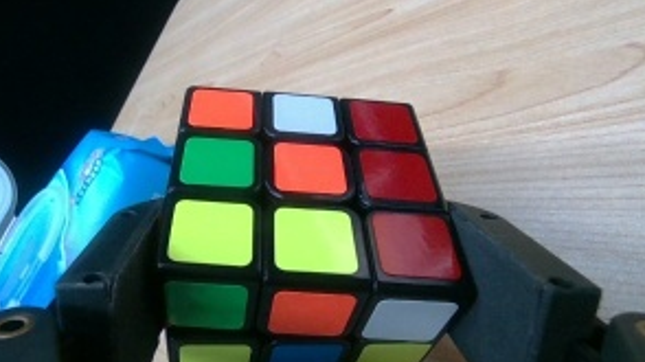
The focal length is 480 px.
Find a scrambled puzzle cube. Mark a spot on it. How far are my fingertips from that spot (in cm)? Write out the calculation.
Where the fingertips would meet: pixel (291, 242), depth ≈ 11.2 cm
Scrambled puzzle cube: pixel (299, 238), depth ≈ 8.5 cm
Ahead = object depth − fingertip depth = 8.5 − 11.2 = -2.7 cm
Right of the fingertips ≈ -0.1 cm
Down from the fingertips ≈ -0.2 cm
Straight-line distance = √(ahead² + right² + down²) = √((-2.7)² + (-0.1)² + (-0.2)²) = 2.7 cm
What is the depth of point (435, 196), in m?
0.096
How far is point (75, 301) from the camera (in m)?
0.064
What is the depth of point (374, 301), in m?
0.083
